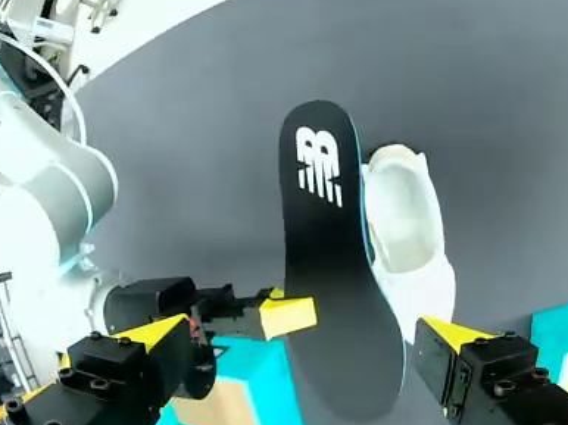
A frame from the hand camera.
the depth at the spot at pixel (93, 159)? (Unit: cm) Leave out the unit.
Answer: 31.6
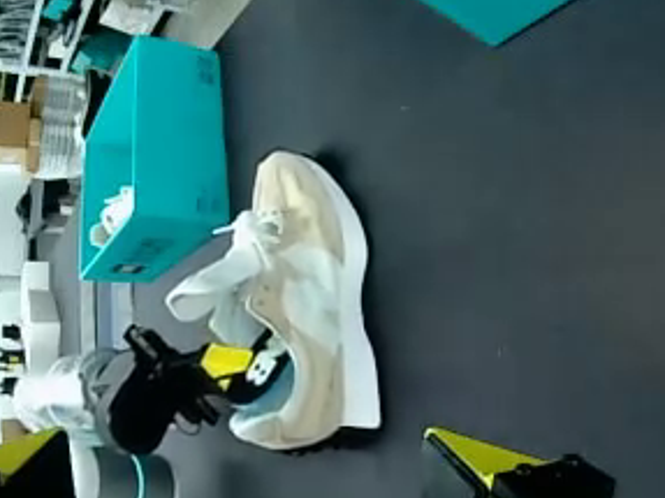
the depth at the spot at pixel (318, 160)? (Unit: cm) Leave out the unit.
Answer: 50.8
